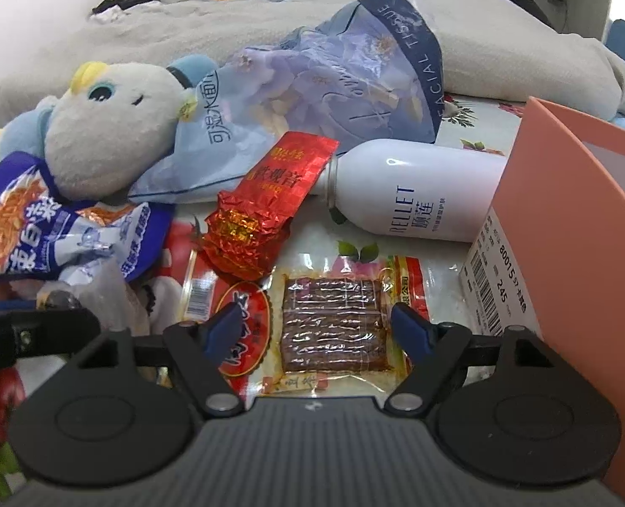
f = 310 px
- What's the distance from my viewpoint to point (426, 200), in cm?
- 17.0 centimeters.
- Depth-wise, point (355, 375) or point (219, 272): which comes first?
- Point (355, 375).
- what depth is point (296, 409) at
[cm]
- 5.6 centimeters.
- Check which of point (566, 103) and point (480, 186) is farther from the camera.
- Point (566, 103).
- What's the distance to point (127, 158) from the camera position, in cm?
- 19.9 centimeters.
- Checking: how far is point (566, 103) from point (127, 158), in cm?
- 61.0 centimeters.
